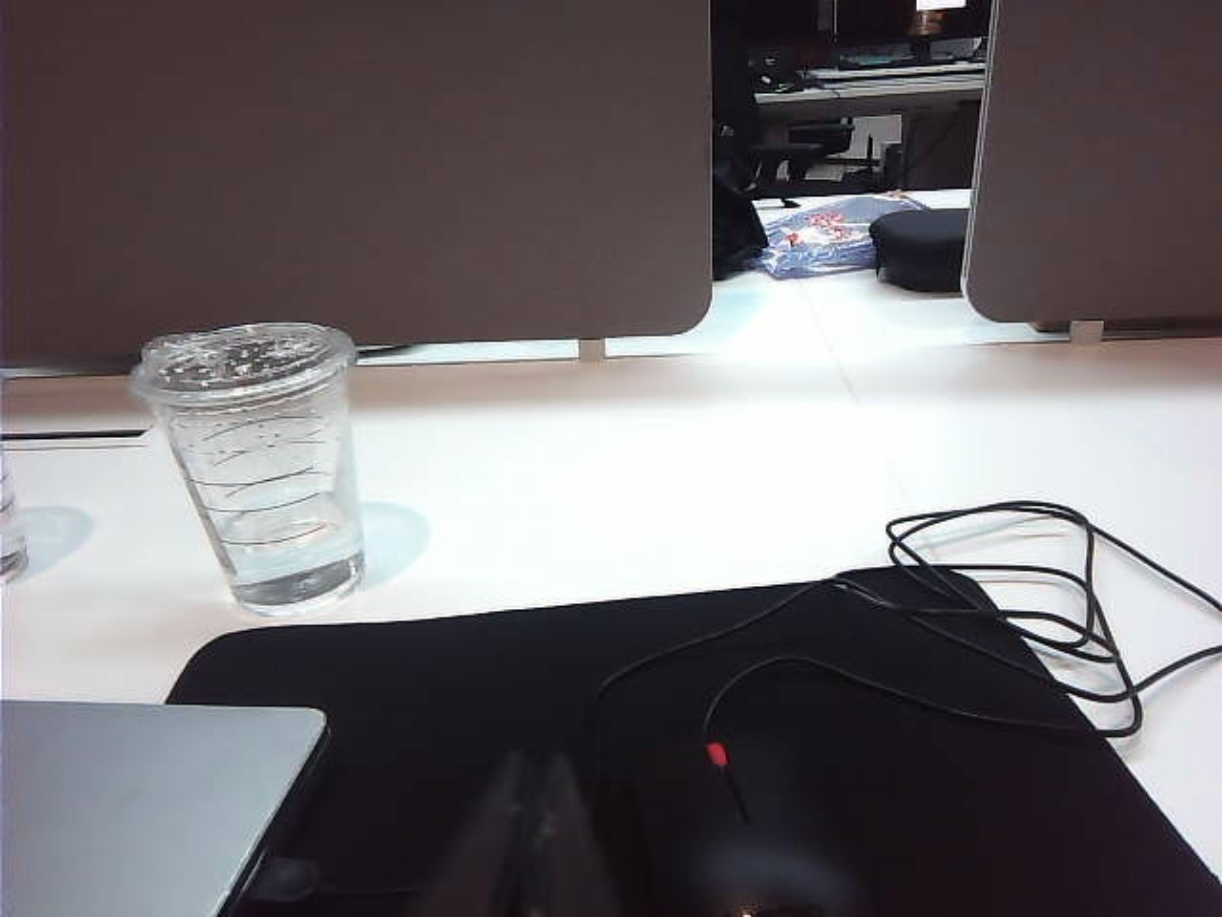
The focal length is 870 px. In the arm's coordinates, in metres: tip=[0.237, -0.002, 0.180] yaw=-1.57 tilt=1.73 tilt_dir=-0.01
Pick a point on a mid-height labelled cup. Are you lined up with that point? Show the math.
Mid-height labelled cup: at (258, 469)
Where the gripper would land, going straight down: below the picture
Gap right in the picture ≈ -0.160 m
Gap up in the picture ≈ 0.273 m
Picture right, in the arm's axes = (cos(yaw), sin(yaw)) = (cos(-1.57), sin(-1.57)) = (0.001, -1.000)
Picture up, in the arm's axes = (-sin(yaw), cos(yaw)) = (1.000, 0.001)
Move = gap right · picture right + gap up · picture up = -0.160 · (0.001, -1.000) + 0.273 · (1.000, 0.001) = (0.273, 0.160) m
Target = tip + move = (0.237, -0.002) + (0.273, 0.160) = (0.510, 0.158) m
Length of the move = √(0.273² + 0.160²) = 0.316 m
Lined up (within 0.02 m)? 0.316 ≥ 0.02, so no
